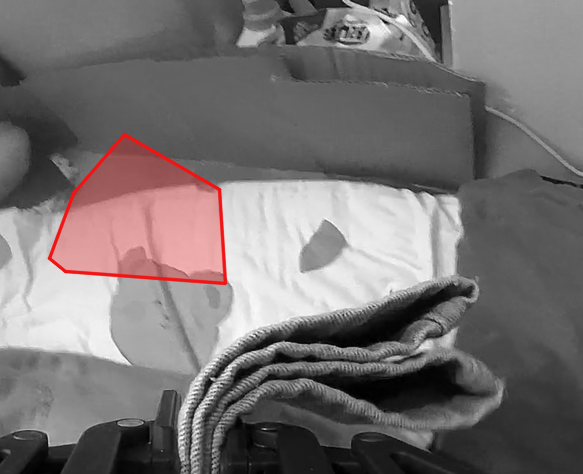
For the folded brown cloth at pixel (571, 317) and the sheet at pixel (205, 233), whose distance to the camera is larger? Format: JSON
{"estimate": "sheet"}
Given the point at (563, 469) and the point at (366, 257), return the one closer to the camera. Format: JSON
{"estimate": "point at (563, 469)"}
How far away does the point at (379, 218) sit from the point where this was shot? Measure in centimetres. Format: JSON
{"estimate_cm": 63.9}
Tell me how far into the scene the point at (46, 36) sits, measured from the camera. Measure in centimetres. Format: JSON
{"estimate_cm": 66.4}
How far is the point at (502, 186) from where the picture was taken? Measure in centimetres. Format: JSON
{"estimate_cm": 48.4}
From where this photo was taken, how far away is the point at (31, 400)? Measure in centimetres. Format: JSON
{"estimate_cm": 58.4}
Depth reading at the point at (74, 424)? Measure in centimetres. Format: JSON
{"estimate_cm": 56.4}
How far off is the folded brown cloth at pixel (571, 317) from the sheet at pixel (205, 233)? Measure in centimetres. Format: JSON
{"estimate_cm": 51.4}
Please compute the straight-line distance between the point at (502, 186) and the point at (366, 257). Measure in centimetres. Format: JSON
{"estimate_cm": 20.8}
